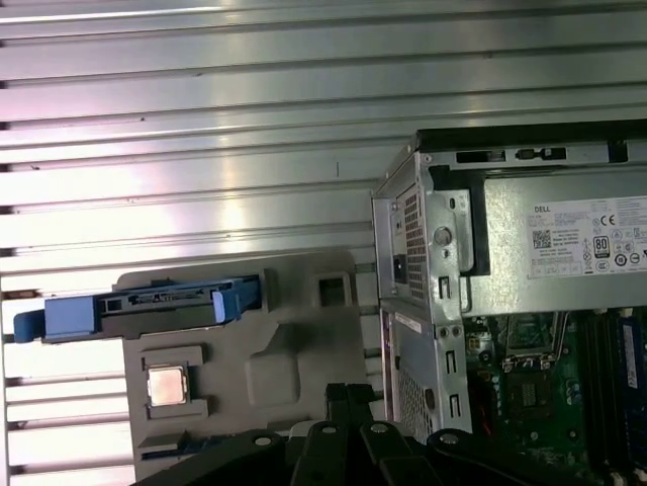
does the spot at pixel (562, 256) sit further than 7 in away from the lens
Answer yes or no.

Yes.

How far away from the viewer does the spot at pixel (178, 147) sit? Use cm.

About 38.2 cm.

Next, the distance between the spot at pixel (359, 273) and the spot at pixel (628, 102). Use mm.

About 318 mm.

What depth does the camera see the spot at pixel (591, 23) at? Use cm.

About 39.7 cm.

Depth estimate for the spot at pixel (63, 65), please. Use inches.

About 15.1 in.

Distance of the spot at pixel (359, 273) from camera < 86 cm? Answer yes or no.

Yes.

